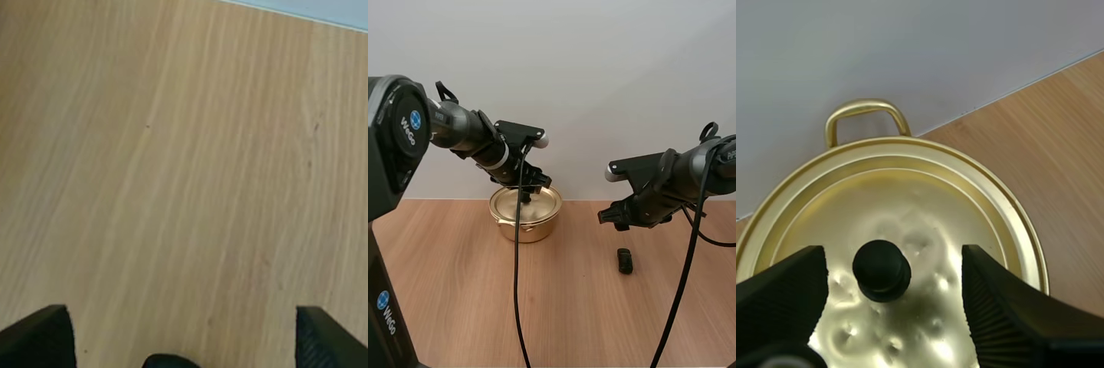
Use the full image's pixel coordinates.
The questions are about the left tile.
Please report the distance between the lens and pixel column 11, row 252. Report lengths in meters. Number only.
0.222
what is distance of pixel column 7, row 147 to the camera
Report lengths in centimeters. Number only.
24.5
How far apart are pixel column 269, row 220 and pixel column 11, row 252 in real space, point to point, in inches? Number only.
4.7
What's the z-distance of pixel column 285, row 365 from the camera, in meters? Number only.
0.198
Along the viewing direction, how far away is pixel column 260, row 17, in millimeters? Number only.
279
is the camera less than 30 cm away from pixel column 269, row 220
Yep
